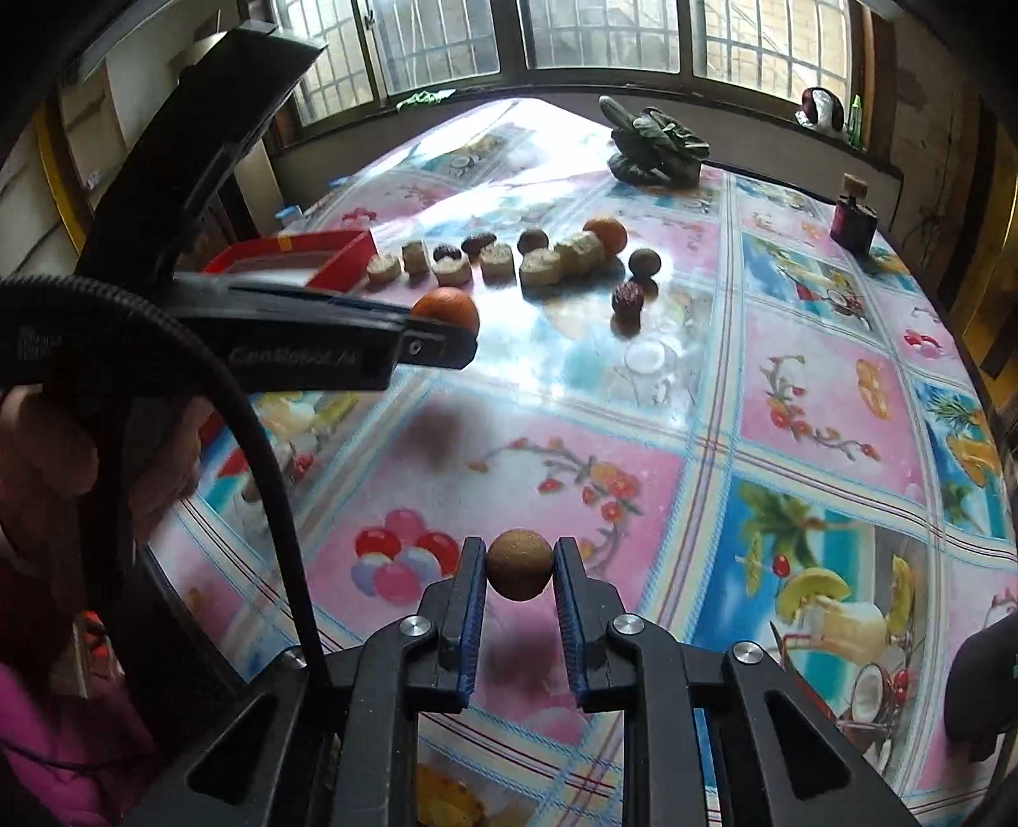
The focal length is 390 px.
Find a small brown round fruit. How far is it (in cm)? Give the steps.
Pixel: (520, 563)
Edge pixels: (517, 602), (521, 529)
Size in the image = sqrt((521 - 517)^2 + (602 - 529)^2) = 73 px
True size: about 2.3 cm
Distance = focal length * true size / size in the image = 390 * 2.3 / 73 = 12.3 cm
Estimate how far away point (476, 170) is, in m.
0.41
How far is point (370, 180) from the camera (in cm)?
40.3
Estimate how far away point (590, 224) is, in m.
0.25
